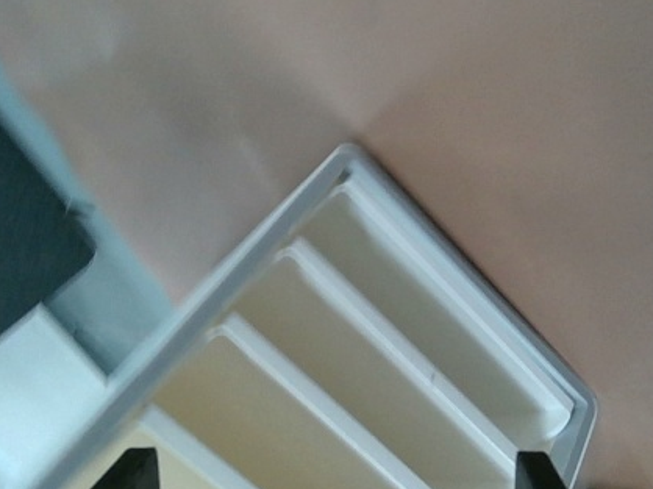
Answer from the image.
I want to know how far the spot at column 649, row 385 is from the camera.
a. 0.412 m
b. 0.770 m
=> a. 0.412 m
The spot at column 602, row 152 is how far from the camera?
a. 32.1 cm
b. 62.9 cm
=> a. 32.1 cm
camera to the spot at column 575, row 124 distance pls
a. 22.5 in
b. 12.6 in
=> b. 12.6 in
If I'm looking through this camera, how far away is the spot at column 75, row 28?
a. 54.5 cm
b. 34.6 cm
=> a. 54.5 cm
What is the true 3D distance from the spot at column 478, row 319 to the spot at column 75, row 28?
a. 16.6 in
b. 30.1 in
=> a. 16.6 in
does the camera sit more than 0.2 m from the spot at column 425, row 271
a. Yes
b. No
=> a. Yes
